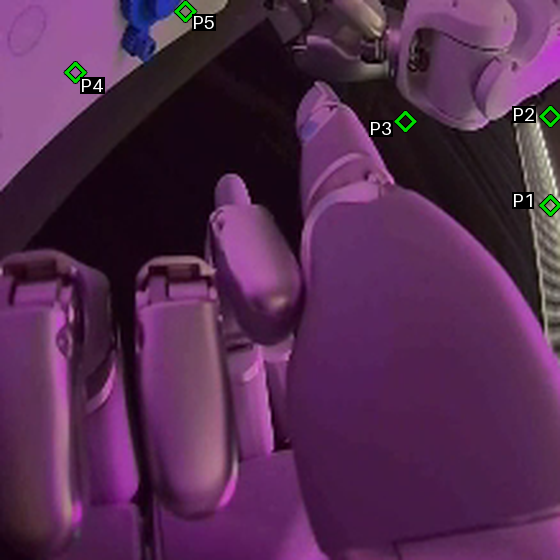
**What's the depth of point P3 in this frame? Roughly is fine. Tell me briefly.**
Somewhere near 4 ft.

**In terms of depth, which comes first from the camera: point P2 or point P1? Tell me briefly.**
It's point P1.

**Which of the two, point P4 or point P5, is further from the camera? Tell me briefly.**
I think point P5.

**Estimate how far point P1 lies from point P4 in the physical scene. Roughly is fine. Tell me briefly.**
My estimate is 8 ft.

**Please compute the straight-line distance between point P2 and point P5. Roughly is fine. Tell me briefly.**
approx 10 ft

